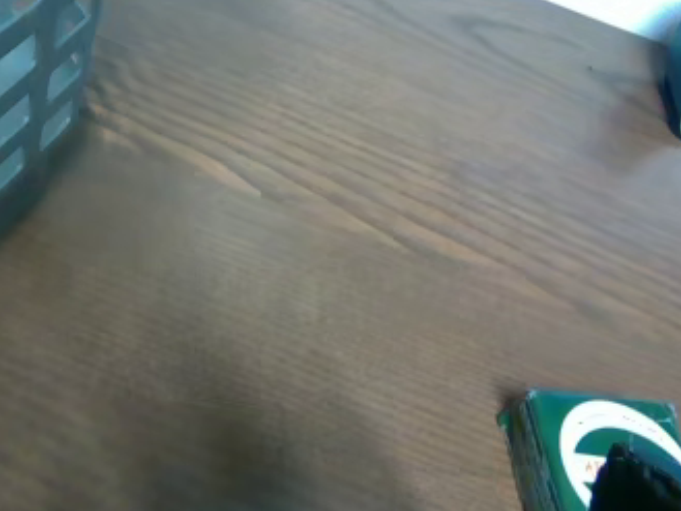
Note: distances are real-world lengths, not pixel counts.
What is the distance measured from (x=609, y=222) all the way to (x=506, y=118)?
0.299 ft

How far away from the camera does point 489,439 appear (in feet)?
0.898

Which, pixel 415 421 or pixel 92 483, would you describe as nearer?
pixel 92 483

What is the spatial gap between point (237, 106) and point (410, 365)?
0.168 meters

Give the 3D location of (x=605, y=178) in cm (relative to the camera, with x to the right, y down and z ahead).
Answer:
(15.9, -4.7, 42.7)

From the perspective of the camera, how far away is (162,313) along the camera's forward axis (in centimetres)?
25.9

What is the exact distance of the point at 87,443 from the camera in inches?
8.57

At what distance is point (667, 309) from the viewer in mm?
364

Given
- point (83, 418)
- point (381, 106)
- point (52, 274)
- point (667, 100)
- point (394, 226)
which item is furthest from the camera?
point (667, 100)

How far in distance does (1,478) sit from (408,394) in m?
0.153

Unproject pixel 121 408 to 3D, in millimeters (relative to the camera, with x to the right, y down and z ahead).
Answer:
(-77, 54, 230)

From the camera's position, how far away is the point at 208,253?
0.286 meters

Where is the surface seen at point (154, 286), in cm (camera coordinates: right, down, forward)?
(-7.6, 1.3, 26.7)

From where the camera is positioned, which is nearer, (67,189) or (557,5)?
(67,189)

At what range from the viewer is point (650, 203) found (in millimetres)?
424

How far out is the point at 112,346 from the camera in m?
0.243

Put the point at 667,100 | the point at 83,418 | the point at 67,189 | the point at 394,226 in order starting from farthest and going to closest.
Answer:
the point at 667,100 > the point at 394,226 > the point at 67,189 > the point at 83,418

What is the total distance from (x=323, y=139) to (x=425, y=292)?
104 mm

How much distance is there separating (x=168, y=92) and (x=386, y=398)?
195 mm

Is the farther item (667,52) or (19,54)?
(667,52)

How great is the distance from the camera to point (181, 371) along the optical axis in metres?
0.246

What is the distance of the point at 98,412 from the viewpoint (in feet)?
0.740

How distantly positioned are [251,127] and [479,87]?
0.175 m
